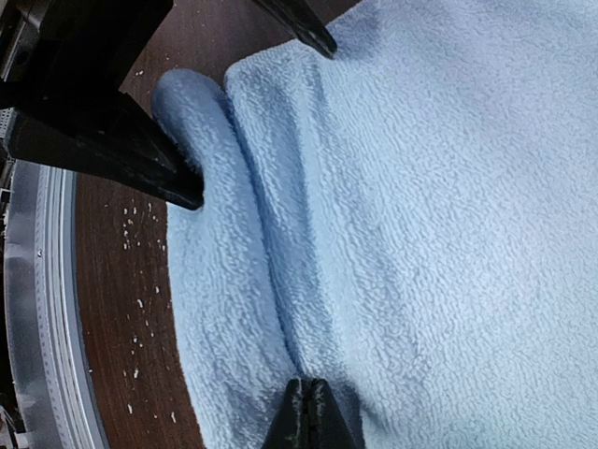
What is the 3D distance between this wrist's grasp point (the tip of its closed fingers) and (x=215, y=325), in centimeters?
3.7

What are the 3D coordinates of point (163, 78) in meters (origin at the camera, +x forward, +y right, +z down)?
(0.120, -0.061, -0.063)

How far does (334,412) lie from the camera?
0.07 meters

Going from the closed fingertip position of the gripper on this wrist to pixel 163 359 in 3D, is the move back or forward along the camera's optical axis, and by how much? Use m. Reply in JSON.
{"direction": "forward", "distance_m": 0.057}

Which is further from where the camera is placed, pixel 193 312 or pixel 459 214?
pixel 193 312

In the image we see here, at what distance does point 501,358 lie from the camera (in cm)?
6.5

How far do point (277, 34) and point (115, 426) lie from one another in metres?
0.28

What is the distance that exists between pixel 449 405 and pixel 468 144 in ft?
0.23

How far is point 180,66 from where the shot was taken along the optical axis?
7.01 inches

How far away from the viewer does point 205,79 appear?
0.12 metres

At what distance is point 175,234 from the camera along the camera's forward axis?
0.12 meters

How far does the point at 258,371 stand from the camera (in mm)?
89

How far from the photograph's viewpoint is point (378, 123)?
0.09 metres

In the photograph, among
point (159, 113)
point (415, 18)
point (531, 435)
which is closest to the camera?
point (531, 435)

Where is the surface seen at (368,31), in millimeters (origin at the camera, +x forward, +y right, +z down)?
(96, 23, -67)

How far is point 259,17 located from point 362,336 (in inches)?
6.37

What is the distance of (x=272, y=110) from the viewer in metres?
0.11

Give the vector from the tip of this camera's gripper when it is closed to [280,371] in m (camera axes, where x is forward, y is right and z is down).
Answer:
(-0.002, -0.009, -0.009)

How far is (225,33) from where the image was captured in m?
0.16

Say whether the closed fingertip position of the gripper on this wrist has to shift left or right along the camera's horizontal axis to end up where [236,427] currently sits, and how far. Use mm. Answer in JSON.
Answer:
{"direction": "left", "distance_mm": 23}

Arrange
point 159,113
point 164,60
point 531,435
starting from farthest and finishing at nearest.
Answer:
point 164,60 → point 159,113 → point 531,435

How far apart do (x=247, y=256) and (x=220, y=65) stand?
11.7 cm

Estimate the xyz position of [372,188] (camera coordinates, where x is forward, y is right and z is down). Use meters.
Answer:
(0.092, 0.020, -0.010)

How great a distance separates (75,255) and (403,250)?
0.916 feet

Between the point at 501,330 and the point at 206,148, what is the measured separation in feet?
0.35

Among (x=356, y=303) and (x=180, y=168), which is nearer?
(x=356, y=303)

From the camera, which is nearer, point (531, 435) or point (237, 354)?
point (531, 435)
